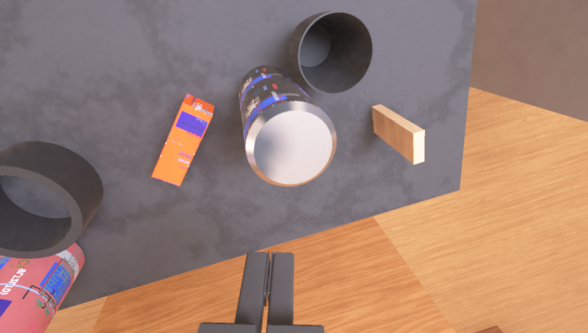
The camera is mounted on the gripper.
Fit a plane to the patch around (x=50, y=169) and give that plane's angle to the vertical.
0°
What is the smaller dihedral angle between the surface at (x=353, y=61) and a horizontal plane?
86°
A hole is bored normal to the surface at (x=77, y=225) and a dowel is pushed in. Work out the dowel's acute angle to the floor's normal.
0°
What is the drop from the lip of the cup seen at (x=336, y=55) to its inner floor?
72 mm
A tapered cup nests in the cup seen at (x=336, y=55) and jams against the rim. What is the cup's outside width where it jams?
52 mm
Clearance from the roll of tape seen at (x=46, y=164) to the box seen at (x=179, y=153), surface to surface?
58 mm
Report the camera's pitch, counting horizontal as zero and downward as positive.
60°
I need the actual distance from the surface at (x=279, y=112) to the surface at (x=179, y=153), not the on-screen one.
140 mm
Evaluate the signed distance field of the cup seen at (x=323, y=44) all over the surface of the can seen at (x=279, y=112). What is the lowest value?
5 mm
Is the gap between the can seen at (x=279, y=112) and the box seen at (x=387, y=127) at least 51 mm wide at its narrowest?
yes
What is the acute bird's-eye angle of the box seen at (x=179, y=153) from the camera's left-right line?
60°
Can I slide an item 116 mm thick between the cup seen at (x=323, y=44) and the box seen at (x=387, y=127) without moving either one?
no
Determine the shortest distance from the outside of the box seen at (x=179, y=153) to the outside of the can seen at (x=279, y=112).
25 mm
